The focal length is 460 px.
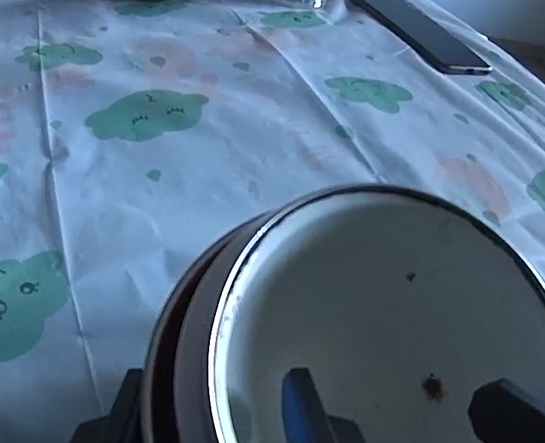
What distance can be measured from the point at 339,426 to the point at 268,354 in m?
0.033

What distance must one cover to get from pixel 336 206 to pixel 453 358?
6.5 centimetres

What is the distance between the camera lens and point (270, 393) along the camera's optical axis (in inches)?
4.77

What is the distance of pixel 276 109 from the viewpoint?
0.915 feet

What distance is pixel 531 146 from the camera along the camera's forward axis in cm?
31.9

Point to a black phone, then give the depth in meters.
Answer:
[419,33], 0.408 meters

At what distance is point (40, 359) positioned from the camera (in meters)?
0.149

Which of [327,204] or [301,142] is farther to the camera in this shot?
[301,142]

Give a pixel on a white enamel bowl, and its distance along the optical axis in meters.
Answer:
(389,340), 0.141 meters

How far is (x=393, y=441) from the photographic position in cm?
13.6

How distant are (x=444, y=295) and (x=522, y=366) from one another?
35 millimetres

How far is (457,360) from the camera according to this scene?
5.40 inches

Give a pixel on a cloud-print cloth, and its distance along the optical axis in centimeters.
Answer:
(82, 145), 23.3 centimeters

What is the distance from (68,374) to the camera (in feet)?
0.484

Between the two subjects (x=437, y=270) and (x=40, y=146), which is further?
(x=40, y=146)

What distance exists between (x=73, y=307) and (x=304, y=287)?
9.7 cm

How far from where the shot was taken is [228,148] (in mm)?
247

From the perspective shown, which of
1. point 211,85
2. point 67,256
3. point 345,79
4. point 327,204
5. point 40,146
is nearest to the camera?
point 327,204

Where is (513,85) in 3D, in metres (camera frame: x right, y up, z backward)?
(0.236, 0.136, -0.391)

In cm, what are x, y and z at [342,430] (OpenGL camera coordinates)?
(1.6, -4.5, -9.1)
